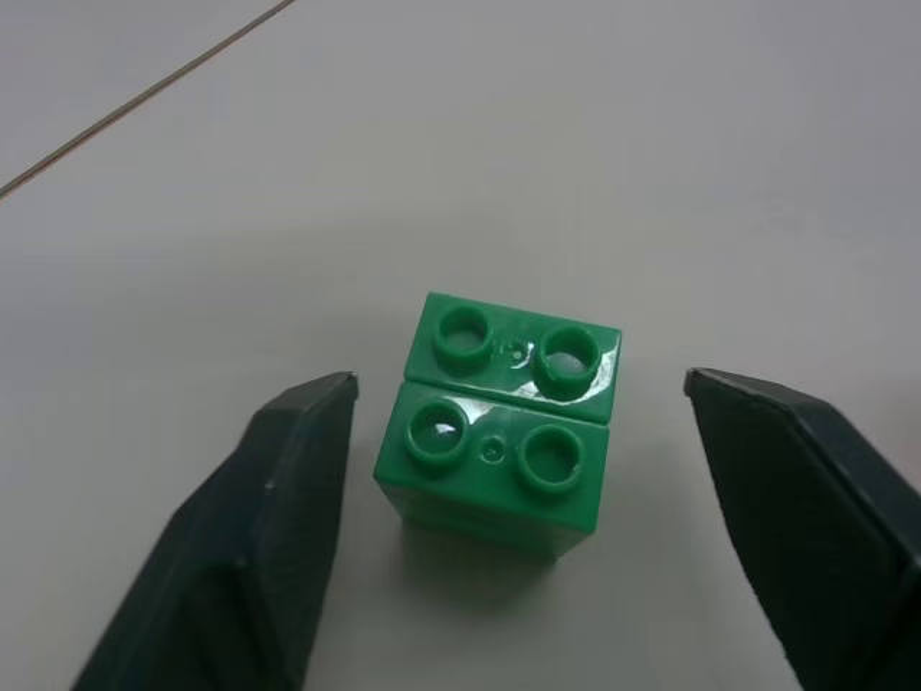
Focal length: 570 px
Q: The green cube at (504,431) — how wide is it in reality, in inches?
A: 1.3 in
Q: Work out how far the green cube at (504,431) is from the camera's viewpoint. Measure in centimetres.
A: 8.5 cm
